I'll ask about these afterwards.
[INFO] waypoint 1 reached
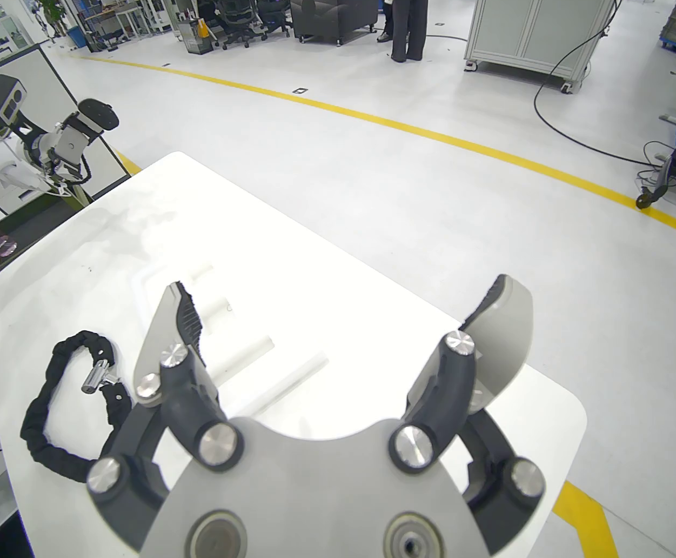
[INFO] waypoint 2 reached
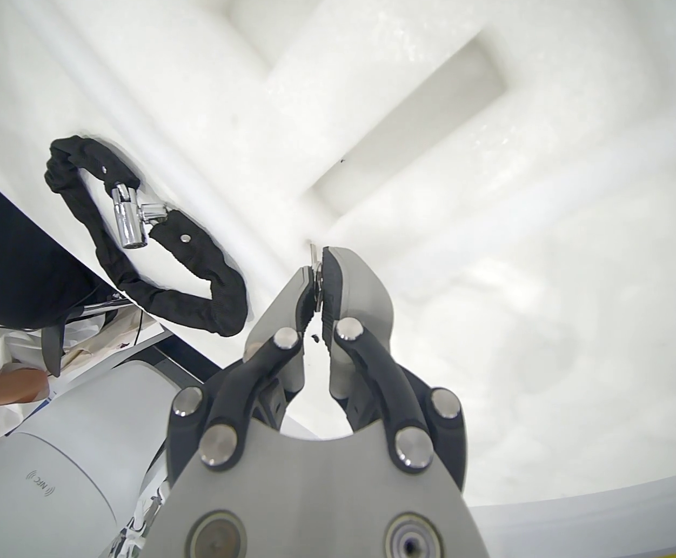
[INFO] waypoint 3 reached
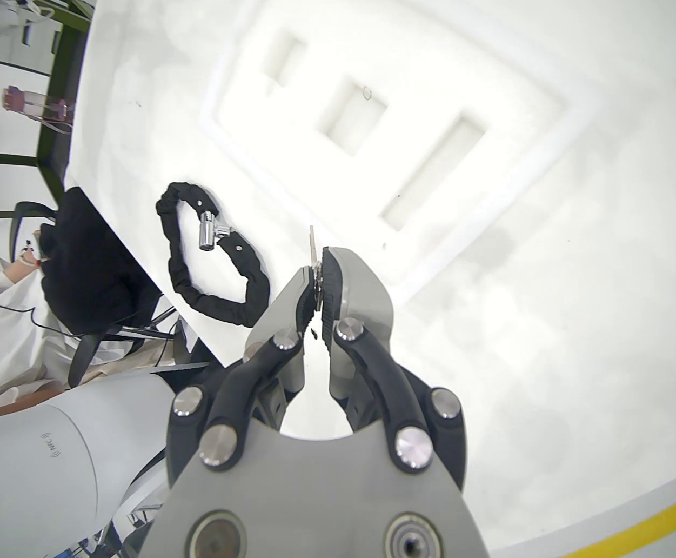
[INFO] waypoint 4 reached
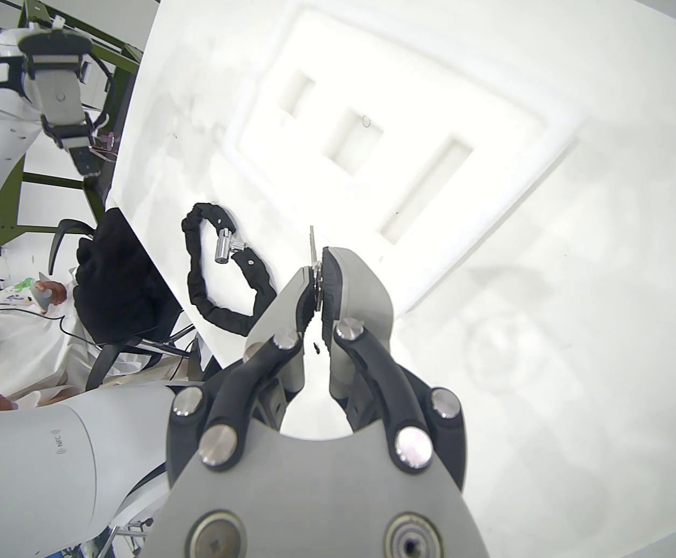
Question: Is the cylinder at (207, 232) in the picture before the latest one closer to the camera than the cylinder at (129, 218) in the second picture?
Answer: No.

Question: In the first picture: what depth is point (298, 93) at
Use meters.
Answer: 2.30

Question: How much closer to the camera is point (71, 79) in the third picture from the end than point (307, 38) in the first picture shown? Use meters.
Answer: 3.20

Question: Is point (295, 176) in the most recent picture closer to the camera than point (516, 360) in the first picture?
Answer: No.

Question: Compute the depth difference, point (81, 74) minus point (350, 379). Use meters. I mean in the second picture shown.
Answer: 0.08

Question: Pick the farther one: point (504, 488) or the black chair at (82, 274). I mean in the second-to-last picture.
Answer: black chair at (82, 274)

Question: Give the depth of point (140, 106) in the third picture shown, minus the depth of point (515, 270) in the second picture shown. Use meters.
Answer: 0.21

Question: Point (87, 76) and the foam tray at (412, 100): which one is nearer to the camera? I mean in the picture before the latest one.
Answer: foam tray at (412, 100)

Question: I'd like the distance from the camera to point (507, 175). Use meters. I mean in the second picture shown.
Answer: 0.13

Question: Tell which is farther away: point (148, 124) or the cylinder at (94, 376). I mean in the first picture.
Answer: point (148, 124)

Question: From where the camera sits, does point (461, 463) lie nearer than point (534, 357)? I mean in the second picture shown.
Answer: Yes.

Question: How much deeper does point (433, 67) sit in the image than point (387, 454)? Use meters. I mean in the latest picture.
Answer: 0.13

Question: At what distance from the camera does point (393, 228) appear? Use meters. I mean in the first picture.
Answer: 1.28

